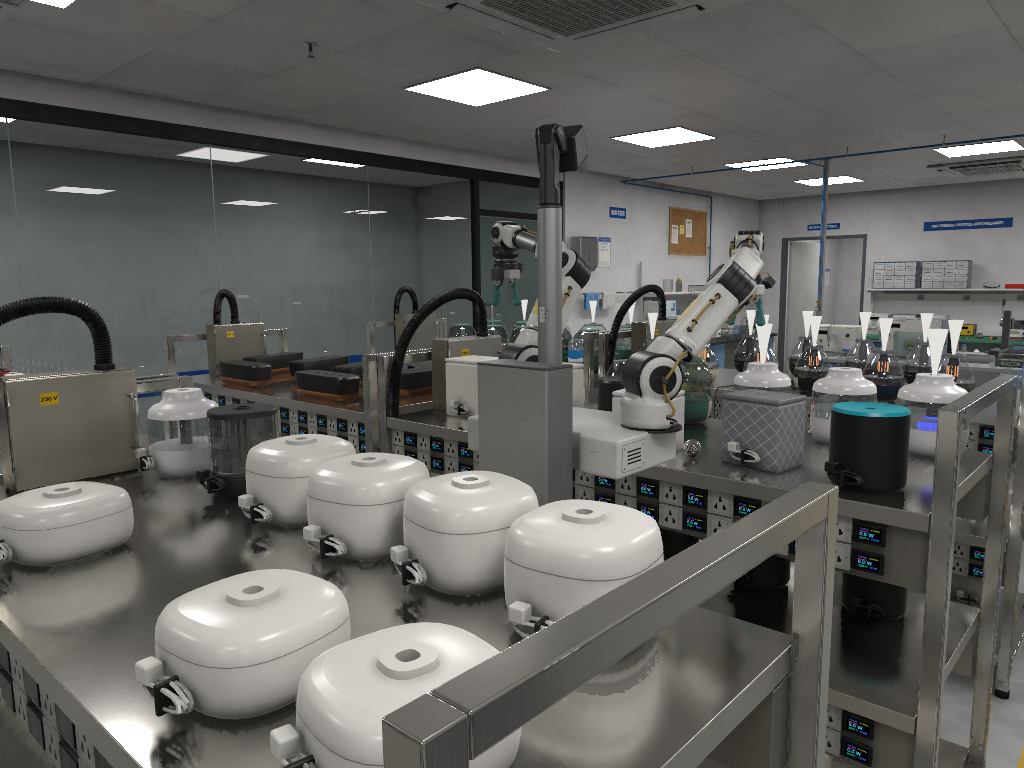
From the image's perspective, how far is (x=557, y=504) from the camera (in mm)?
1112

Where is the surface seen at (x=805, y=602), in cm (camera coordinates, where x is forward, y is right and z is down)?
(97.2, 38.6, 28.7)

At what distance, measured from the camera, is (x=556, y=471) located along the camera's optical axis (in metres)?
1.48

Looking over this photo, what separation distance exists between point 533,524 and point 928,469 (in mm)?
1372

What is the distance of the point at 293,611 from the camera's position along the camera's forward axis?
2.864 feet

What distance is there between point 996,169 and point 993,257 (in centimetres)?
167.6

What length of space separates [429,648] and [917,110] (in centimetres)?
537.4

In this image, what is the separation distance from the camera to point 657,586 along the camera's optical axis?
0.65 meters

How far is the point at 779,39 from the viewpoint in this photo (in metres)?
3.40

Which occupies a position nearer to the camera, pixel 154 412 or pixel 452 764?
pixel 452 764

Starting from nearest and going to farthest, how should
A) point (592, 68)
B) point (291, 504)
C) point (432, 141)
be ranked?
point (291, 504)
point (592, 68)
point (432, 141)

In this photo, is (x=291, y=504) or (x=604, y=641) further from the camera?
(x=291, y=504)

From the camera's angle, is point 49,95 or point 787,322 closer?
point 49,95

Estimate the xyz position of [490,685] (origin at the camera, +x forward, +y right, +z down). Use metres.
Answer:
(0.496, -0.014, 0.202)

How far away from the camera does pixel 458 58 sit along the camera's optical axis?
143.02 inches

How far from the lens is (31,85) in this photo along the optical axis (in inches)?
150.47

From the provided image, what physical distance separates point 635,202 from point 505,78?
430.6 centimetres

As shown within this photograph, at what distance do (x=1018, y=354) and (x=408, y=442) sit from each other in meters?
5.15

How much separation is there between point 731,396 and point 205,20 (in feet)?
8.72

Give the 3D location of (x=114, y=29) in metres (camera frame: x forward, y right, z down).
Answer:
(3.167, -1.704, -1.520)

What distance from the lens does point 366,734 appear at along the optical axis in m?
0.65

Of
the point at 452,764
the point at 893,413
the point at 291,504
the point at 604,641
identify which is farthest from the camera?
the point at 893,413

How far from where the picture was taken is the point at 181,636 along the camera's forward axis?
2.749ft
